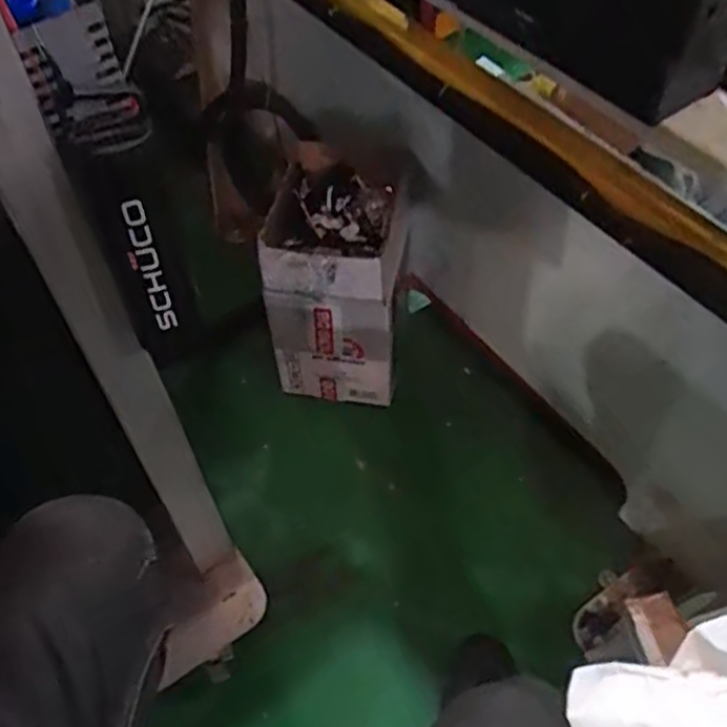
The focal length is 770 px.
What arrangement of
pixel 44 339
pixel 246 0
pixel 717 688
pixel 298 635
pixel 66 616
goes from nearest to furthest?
pixel 717 688 < pixel 66 616 < pixel 44 339 < pixel 298 635 < pixel 246 0

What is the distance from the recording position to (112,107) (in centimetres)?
66.4

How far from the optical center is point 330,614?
4.226 feet

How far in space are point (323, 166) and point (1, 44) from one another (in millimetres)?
954

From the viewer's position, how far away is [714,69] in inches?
29.22

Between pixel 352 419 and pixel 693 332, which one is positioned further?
pixel 352 419

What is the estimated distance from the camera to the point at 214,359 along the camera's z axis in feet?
4.931

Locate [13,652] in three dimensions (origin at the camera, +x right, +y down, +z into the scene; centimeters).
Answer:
(-27.4, 22.6, 59.6)

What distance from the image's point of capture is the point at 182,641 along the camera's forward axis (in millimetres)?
1089

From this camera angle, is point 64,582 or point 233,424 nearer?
point 64,582

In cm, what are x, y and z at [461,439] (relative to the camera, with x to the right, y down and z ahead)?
(18.3, 14.2, 143.5)

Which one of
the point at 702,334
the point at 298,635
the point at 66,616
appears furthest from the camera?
the point at 298,635

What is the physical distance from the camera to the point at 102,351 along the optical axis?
2.528 ft

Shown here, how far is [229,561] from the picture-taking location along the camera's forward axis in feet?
3.855

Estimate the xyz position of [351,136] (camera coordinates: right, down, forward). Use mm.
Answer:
(-21, -392, 1337)

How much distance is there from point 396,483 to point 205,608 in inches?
17.49

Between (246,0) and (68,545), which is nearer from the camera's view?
(68,545)

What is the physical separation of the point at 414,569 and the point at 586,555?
0.965ft

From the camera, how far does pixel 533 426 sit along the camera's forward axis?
1.394 metres

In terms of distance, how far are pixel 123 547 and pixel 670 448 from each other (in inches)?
36.03

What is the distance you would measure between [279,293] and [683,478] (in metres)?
0.721

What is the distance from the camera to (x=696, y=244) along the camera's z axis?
2.774 feet

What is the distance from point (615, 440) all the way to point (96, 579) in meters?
0.918
